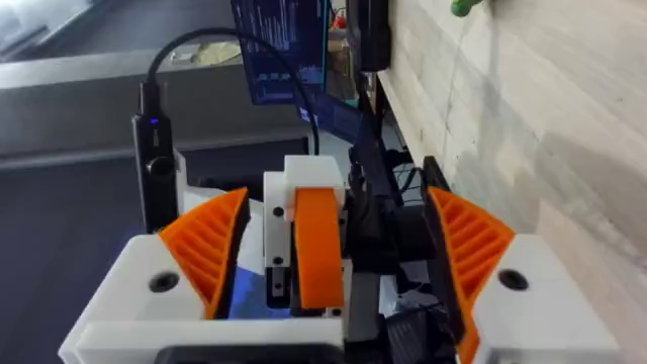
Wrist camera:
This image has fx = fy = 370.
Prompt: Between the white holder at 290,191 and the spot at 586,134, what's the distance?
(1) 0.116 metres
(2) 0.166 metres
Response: (2) 0.166 metres

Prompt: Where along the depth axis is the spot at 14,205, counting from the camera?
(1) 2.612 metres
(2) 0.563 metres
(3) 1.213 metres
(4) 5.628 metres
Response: (1) 2.612 metres

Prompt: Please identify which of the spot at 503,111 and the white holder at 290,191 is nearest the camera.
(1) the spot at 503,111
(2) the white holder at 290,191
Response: (2) the white holder at 290,191

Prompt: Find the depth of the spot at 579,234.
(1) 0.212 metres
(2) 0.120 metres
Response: (1) 0.212 metres

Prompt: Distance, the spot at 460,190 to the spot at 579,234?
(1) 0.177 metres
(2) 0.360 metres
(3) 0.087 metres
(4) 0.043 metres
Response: (1) 0.177 metres

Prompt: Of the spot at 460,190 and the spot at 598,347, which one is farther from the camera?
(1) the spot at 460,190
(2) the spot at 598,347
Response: (1) the spot at 460,190

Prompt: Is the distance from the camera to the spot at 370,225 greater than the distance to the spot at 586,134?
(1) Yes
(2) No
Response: (1) Yes

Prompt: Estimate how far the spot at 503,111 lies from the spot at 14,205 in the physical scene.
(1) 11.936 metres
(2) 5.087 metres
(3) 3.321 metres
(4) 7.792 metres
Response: (3) 3.321 metres

